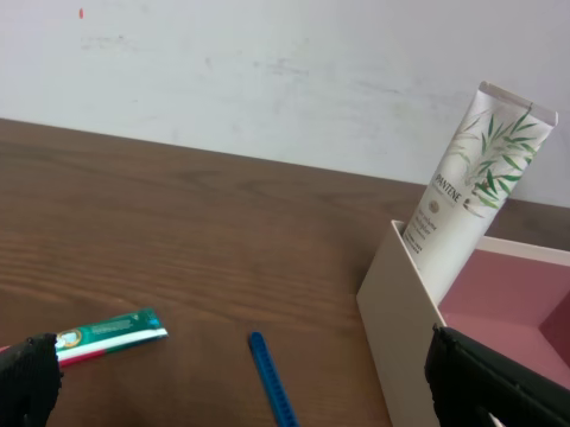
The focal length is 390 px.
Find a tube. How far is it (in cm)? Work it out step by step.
Position in the image: (506, 128)
Edge pixels: (415, 264), (522, 98)
Size in the image = √((522 − 415)² + (264 − 98)²) = 197 px
Physical size ≈ 12.7 cm
Distance from the camera = focal length × physical size / size in the image = 390 × 12.7 / 197 = 25.1 cm
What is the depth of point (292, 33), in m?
0.518
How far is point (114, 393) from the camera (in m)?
0.251
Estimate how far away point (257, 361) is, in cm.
28.9
